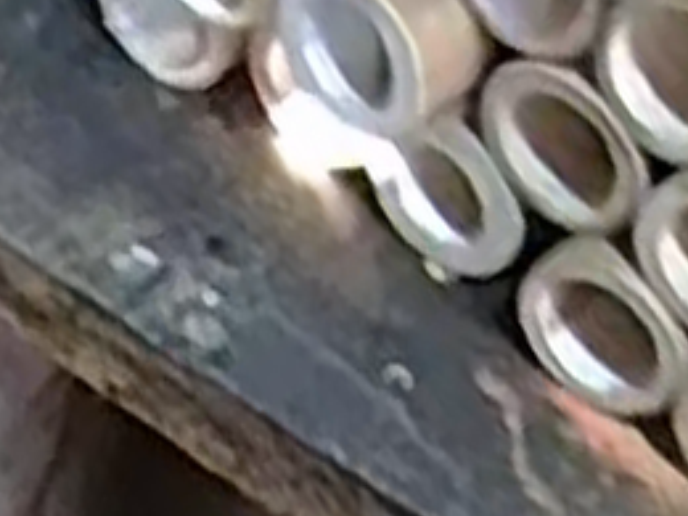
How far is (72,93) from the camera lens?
660mm

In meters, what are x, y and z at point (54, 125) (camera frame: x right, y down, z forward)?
(-0.097, -0.044, 0.650)

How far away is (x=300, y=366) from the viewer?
0.583 m

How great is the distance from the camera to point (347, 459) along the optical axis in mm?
560

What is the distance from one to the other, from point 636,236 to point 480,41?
7.1 centimetres

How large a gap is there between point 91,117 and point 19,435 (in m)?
0.410

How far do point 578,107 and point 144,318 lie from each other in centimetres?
14.8

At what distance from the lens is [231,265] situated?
0.605 meters

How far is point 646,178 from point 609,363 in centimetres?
6.7

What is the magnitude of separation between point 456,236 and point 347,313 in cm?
4.1

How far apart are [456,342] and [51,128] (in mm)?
156

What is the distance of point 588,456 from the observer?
56.8 cm

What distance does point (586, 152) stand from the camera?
0.553 metres

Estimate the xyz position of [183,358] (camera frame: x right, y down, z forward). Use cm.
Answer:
(-4.8, 3.0, 58.9)

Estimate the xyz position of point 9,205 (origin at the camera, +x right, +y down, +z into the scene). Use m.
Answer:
(-0.107, -0.017, 0.622)

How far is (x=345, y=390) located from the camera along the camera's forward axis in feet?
1.885

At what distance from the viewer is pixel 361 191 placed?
2.114 ft

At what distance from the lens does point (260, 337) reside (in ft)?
1.941
